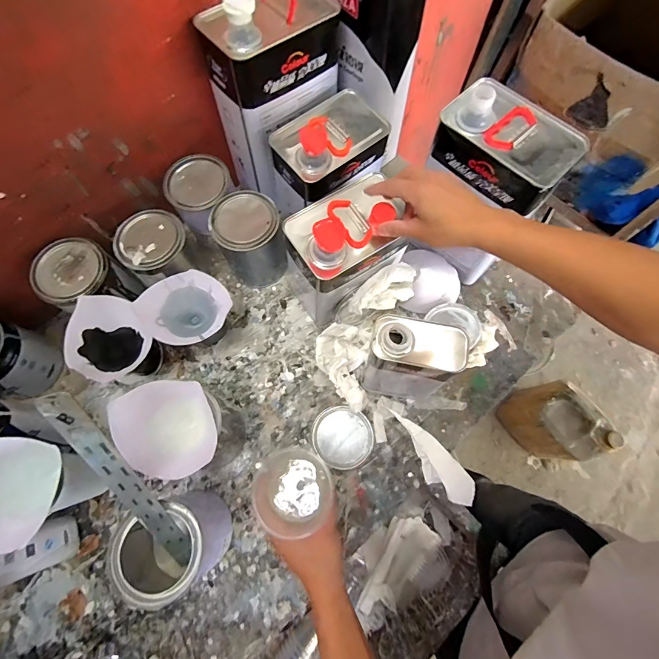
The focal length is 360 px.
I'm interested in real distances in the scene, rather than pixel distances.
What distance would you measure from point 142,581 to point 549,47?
1079 millimetres

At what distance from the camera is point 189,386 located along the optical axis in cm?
44.9

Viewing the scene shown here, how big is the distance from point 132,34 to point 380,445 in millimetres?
634

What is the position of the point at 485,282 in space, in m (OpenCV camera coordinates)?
(0.287, -0.086, 0.667)

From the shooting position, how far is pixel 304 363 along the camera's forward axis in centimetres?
61.1

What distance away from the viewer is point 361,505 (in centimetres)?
54.1

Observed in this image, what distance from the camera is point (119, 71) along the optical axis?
0.451 metres

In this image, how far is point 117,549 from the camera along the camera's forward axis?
404mm

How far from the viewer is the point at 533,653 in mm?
333

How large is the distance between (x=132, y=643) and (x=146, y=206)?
0.634 metres

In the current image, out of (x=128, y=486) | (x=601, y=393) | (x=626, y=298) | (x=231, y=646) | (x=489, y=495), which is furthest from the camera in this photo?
(x=601, y=393)

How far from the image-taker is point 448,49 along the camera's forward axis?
0.693m

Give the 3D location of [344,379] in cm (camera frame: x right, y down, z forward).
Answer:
(2.4, 8.0, 57.8)

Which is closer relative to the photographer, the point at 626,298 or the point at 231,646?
the point at 626,298

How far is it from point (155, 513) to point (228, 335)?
0.292 meters

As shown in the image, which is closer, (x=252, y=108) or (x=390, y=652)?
(x=252, y=108)

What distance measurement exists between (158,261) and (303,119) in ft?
1.002

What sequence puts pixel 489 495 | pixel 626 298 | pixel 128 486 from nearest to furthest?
pixel 626 298 → pixel 128 486 → pixel 489 495

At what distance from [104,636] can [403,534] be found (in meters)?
0.482

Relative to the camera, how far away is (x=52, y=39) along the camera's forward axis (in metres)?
0.388

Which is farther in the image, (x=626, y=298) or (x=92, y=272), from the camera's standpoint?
(x=92, y=272)

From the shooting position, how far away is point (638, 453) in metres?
1.318

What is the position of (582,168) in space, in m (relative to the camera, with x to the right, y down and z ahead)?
(0.540, -0.343, 0.771)
